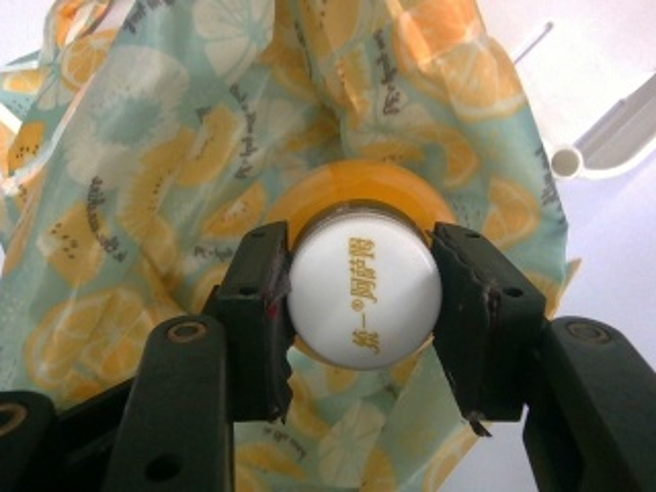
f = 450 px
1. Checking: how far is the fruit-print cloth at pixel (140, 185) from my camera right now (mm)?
148
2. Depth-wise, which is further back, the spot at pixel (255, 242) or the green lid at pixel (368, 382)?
Not in this picture.
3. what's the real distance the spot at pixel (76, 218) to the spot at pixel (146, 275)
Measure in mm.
89
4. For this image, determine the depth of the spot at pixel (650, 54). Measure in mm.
232
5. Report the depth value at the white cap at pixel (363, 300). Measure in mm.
92
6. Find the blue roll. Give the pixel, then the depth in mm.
Not in view.
